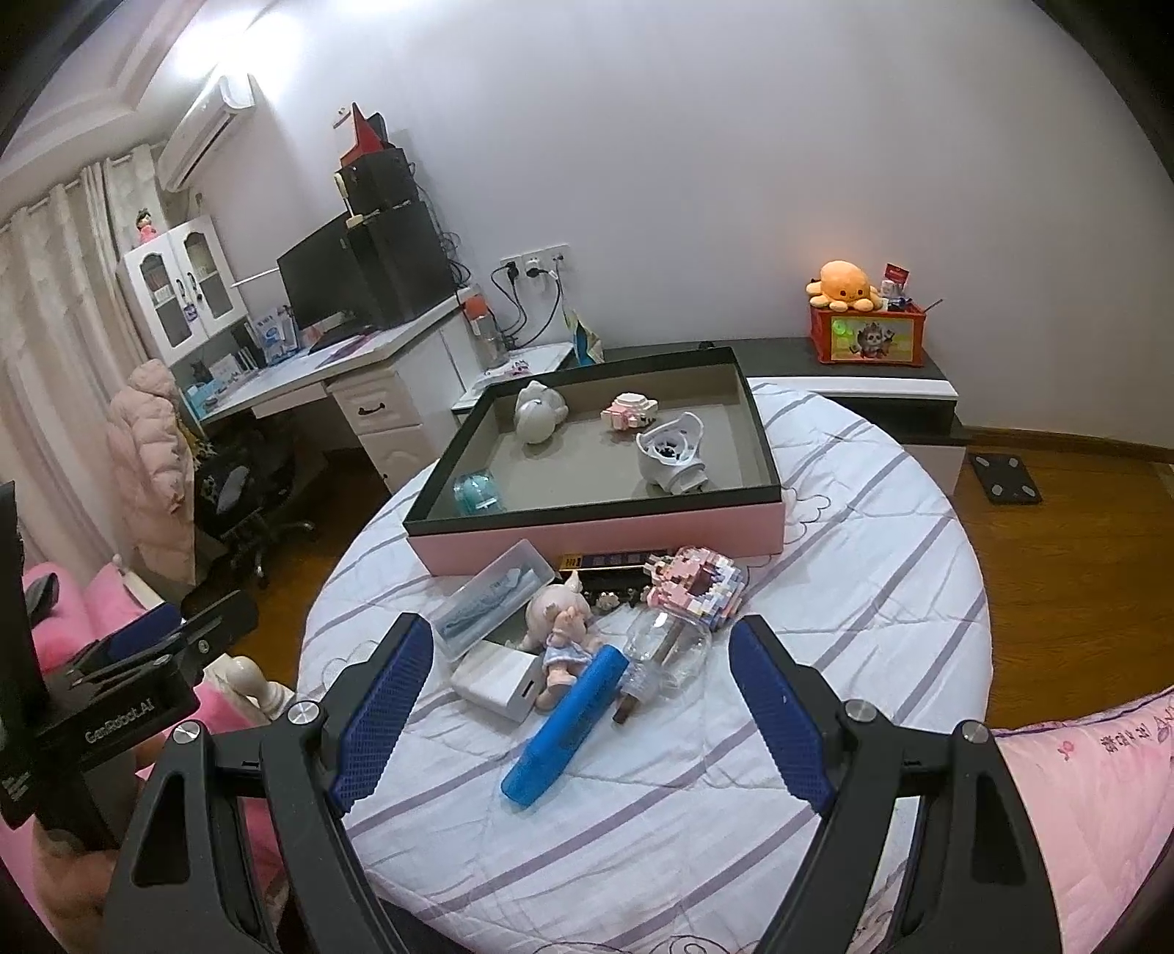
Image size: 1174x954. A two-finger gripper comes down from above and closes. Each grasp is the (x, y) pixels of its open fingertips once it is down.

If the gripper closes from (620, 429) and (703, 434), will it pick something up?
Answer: No

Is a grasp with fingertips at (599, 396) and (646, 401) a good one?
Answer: No

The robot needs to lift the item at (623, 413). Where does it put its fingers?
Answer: [[595, 429], [668, 414]]

